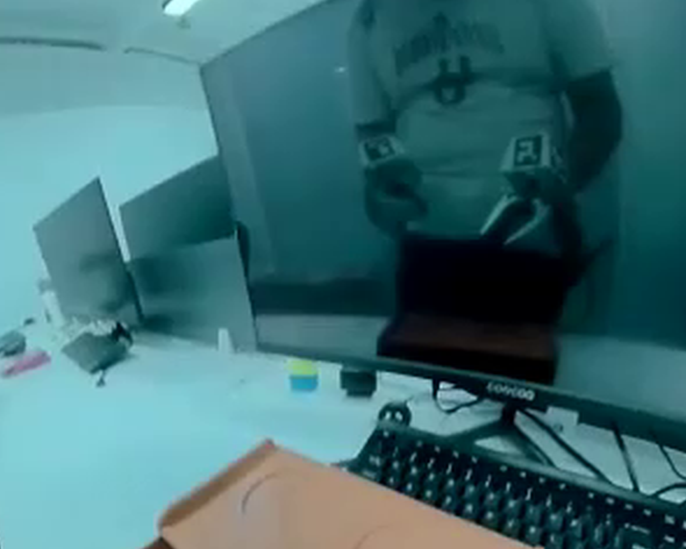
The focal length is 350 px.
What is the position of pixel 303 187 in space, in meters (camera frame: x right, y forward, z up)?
(-0.039, 0.395, 0.093)

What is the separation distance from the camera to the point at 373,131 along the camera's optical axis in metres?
0.349

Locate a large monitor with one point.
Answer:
(540, 166)

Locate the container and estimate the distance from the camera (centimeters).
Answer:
(343, 526), 21.7 centimeters

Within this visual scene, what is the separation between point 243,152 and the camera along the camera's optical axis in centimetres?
41.5

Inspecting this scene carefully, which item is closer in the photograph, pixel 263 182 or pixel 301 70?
pixel 301 70

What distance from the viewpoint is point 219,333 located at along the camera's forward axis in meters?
0.807

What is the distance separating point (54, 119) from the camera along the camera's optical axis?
2661 mm

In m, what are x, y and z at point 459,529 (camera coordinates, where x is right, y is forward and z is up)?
(0.096, 0.216, -0.165)

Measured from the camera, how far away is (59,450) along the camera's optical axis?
388 mm

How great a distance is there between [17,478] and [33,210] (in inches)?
123.87

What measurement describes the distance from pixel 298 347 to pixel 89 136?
3.729 metres

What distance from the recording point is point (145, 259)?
35.38 inches

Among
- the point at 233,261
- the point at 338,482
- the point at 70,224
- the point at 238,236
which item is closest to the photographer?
the point at 338,482

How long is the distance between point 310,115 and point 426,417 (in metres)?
0.385

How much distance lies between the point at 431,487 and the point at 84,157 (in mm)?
3824

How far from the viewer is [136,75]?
3475 millimetres

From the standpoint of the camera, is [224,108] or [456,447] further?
[224,108]

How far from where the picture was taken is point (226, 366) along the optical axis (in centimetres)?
71.4
